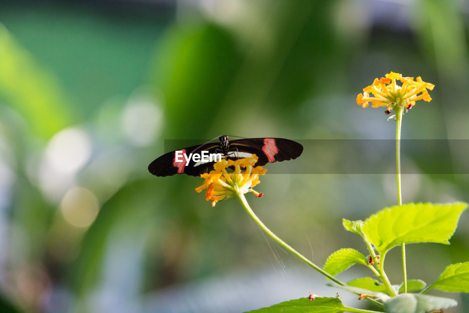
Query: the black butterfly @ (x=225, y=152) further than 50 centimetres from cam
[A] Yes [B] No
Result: [B] No
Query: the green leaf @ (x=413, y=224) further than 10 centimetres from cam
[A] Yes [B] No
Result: [A] Yes
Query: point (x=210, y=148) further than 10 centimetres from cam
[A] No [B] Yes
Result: [B] Yes
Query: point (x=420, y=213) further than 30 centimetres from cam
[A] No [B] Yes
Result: [A] No
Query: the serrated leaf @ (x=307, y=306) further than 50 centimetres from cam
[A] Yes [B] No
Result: [B] No
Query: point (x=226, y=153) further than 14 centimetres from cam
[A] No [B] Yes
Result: [B] Yes
